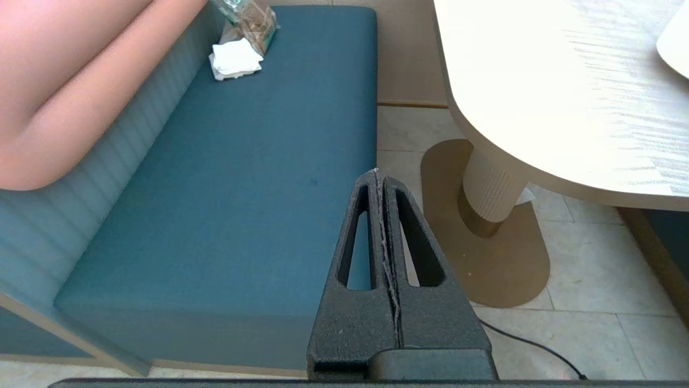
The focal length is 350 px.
Which sits further from the lens, the spot at (652, 309) or the spot at (68, 341)? Answer: The spot at (652, 309).
Which sits further from the lens, the spot at (143, 140) or the spot at (346, 28)? Answer: The spot at (346, 28).
Which sits further from the lens, the spot at (92, 339) or the spot at (140, 301)? Answer: The spot at (92, 339).
How far does the camera sit from the spot at (289, 35)? Roughly is fine. Answer: 1088 millimetres.
Q: distance between the spot at (652, 309) and the spot at (68, 341)? Roughly is fine. Answer: 1400 millimetres.
